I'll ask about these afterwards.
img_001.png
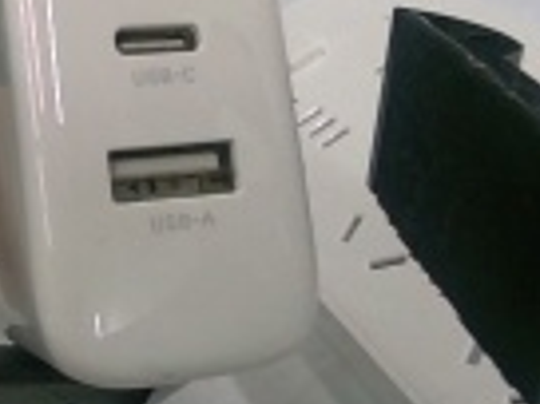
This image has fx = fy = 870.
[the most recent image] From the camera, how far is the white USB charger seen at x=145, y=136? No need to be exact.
approx. 3in
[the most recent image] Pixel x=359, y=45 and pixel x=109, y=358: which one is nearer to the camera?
pixel x=109, y=358
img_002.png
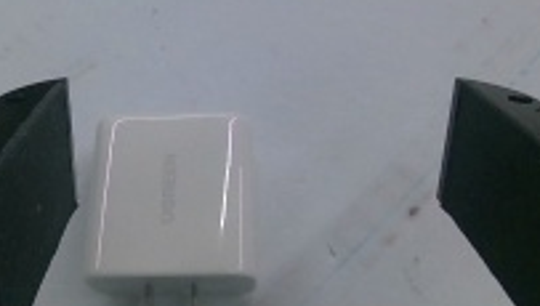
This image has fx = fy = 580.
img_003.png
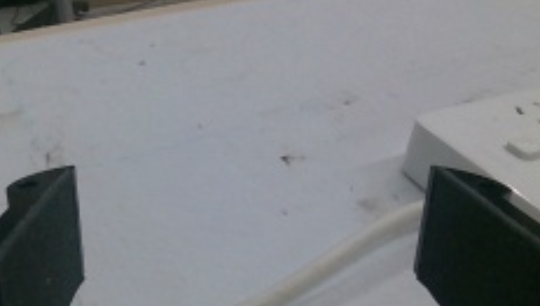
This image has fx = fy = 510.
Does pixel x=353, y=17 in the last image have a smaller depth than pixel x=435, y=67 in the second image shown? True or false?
false
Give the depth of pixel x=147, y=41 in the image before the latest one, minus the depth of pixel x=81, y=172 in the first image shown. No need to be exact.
5in
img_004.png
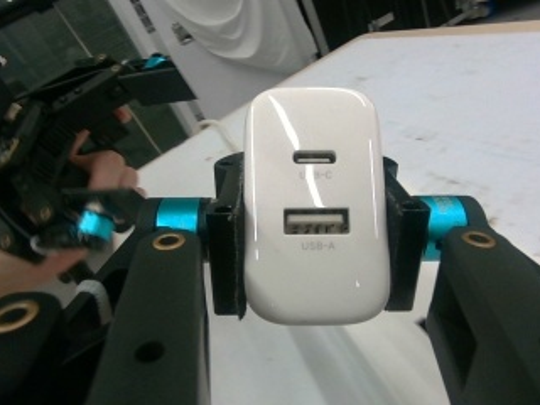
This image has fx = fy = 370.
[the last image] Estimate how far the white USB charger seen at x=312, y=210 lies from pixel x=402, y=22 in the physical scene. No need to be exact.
approx. 82in
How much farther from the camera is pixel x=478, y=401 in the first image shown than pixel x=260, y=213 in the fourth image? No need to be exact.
3in
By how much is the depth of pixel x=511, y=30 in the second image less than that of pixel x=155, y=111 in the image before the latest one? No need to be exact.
3in
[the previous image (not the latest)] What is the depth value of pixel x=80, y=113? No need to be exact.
approx. 12in
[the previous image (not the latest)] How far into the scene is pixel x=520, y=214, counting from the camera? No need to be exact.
approx. 4in
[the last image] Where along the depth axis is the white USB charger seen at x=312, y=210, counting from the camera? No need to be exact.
approx. 4in
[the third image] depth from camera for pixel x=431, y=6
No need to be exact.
approx. 19in
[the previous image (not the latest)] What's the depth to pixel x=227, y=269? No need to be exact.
approx. 8in
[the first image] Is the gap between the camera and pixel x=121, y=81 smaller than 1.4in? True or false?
false
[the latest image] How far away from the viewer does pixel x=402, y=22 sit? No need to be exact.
approx. 73in
